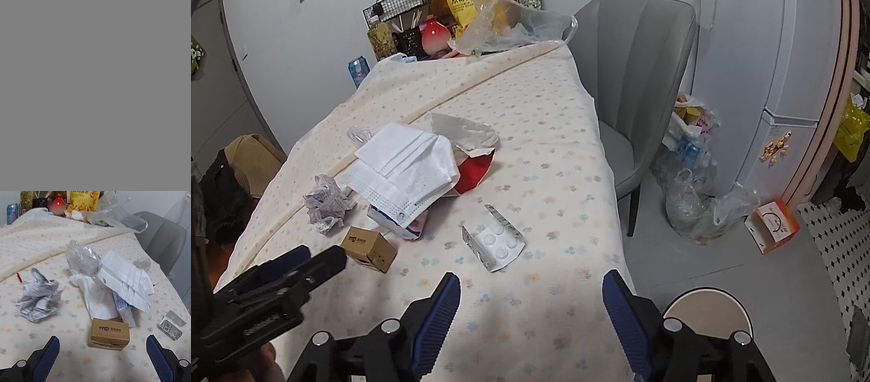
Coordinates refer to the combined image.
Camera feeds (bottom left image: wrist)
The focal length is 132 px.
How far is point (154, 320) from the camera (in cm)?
22.1
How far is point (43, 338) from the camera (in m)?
0.156
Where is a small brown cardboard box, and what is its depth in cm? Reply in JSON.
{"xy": [109, 333], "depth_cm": 14.9}
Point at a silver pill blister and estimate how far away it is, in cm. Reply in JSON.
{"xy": [171, 326], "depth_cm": 19.4}
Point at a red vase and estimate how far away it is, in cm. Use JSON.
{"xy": [57, 205], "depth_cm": 57.5}
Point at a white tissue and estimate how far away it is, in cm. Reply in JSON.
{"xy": [97, 298], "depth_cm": 19.6}
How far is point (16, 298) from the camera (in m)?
0.186
